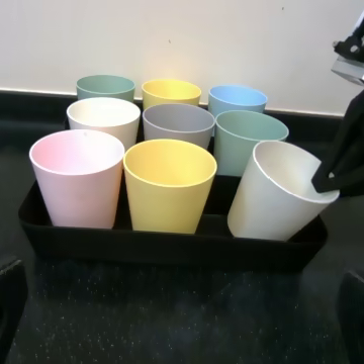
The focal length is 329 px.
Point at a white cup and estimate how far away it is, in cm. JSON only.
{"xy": [278, 192], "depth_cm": 24.5}
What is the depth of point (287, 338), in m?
0.239
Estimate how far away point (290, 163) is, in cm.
29.0
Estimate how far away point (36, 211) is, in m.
0.295
